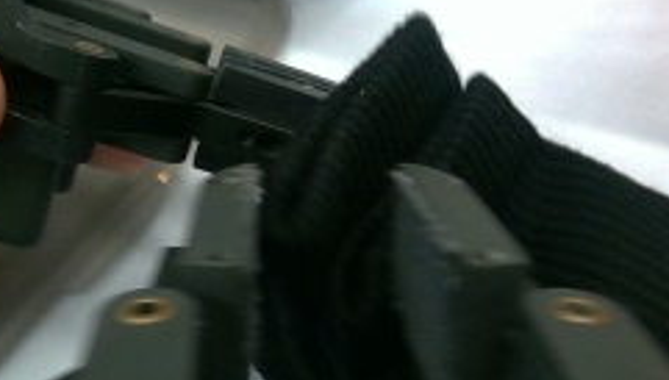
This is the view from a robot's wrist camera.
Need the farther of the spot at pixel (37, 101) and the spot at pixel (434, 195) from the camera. spot at pixel (37, 101)
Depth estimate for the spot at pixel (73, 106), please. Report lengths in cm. 11.9
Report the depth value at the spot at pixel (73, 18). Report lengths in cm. 14.5
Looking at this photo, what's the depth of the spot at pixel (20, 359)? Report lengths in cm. 16.1
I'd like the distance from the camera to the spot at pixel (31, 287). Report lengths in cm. 16.9
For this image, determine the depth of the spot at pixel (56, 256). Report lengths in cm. 17.4
